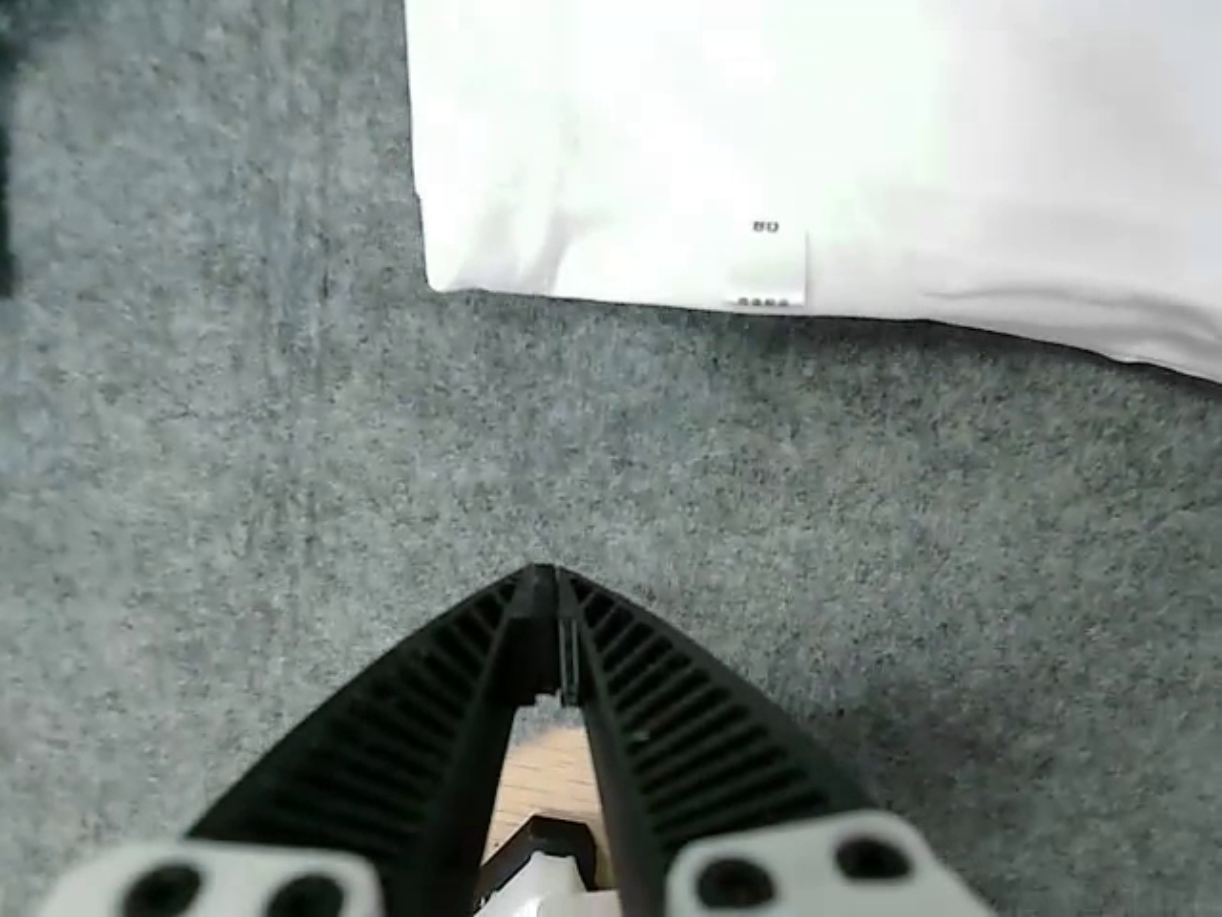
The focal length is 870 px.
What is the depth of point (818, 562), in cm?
18.5
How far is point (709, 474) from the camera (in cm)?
18.0
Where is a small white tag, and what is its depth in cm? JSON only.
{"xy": [766, 276], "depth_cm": 16.2}
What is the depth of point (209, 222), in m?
0.168
